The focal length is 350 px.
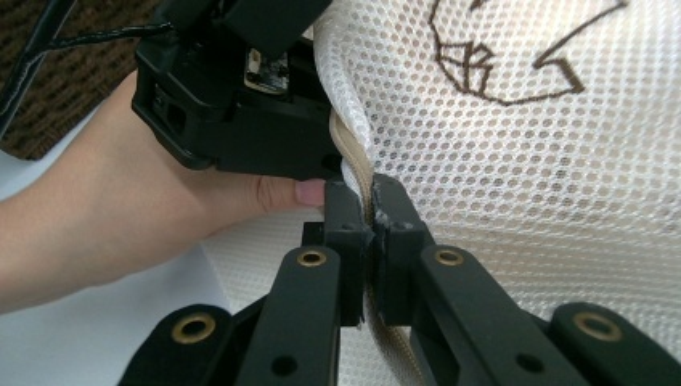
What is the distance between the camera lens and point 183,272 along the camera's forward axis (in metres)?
0.206

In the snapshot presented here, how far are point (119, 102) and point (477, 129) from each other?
0.150 meters

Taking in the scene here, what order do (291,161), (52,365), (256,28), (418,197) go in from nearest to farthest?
(256,28) → (291,161) → (418,197) → (52,365)

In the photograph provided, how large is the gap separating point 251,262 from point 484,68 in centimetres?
15.6

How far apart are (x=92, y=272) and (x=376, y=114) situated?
0.470 ft

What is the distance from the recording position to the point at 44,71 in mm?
272

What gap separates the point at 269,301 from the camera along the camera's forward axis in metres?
0.061

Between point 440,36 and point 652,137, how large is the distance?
0.097m

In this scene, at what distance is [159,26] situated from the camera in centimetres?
10.3

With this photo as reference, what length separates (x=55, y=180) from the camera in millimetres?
139

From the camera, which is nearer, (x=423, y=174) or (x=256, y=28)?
(x=256, y=28)

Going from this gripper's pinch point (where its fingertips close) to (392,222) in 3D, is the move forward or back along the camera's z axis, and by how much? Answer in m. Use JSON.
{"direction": "back", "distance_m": 0.030}

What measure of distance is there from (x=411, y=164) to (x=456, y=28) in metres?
0.075

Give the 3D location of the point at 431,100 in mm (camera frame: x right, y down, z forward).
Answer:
(44, -44, 165)

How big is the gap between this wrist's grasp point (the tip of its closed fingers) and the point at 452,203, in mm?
51

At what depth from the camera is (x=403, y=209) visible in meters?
0.089

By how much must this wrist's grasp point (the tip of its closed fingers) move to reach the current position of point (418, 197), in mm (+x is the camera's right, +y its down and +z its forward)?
(25, -7, 39)

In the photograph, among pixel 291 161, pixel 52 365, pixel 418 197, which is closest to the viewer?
pixel 291 161

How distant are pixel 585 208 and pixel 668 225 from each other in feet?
0.082

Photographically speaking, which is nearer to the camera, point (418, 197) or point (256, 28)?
point (256, 28)

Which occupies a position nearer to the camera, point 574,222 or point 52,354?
point 574,222

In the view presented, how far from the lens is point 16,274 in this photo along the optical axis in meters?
0.141

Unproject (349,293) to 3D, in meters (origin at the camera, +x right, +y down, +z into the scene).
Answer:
(0.002, 0.024, 0.082)

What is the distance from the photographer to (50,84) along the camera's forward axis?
0.278 metres

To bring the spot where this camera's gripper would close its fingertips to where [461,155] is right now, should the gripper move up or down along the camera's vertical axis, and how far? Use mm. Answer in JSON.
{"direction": "up", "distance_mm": 25}

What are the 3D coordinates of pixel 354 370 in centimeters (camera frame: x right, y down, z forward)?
(0.7, 7.8, 15.2)

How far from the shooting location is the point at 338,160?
0.403ft
